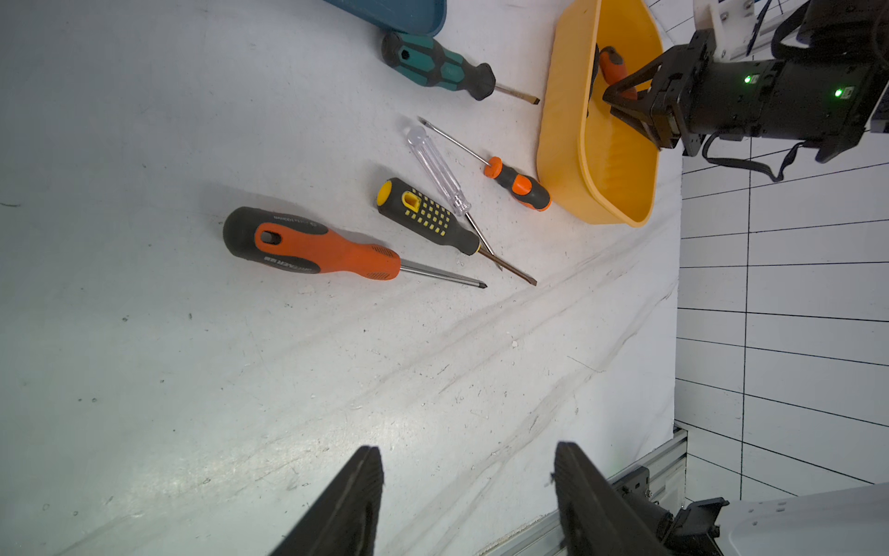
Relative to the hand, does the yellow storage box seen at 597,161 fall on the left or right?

right

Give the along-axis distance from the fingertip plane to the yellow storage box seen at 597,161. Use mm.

367 mm

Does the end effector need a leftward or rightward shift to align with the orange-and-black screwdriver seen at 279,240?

left

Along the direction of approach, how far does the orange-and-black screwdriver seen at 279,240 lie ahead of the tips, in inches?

3.9 in

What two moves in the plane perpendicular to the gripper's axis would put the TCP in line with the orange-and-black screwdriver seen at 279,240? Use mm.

98 mm left, 29 mm up

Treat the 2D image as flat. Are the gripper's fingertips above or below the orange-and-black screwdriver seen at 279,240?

below

